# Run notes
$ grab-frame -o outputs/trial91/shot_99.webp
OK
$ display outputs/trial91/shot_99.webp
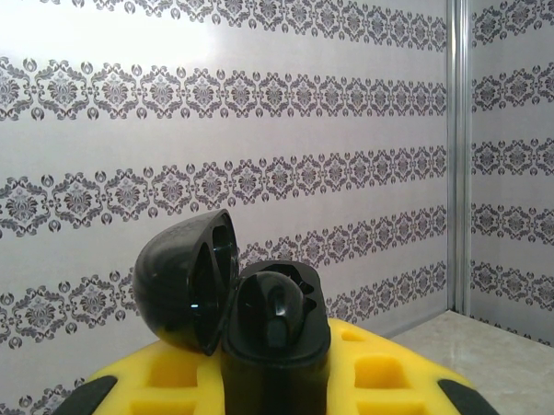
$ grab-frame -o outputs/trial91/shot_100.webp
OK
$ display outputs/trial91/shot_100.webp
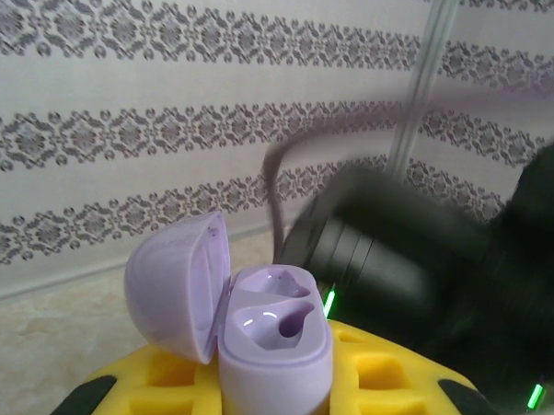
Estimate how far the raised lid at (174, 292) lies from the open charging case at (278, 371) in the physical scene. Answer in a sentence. A string stretched from the open charging case at (278, 371) to the raised lid at (174, 292) would measure 20 mm.
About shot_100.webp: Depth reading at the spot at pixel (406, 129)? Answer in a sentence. Along the camera's viewing axis, the spot at pixel (406, 129) is 866 mm out.
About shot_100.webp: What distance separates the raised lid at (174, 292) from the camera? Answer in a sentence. The estimated depth of the raised lid at (174, 292) from the camera is 55 mm.
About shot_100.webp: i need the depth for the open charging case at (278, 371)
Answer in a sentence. The distance from the camera to the open charging case at (278, 371) is 54 mm.
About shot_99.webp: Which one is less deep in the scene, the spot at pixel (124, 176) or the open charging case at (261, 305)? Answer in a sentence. Of the spot at pixel (124, 176) and the open charging case at (261, 305), nearest the camera position is the open charging case at (261, 305).
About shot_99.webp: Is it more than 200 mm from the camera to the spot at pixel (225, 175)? yep
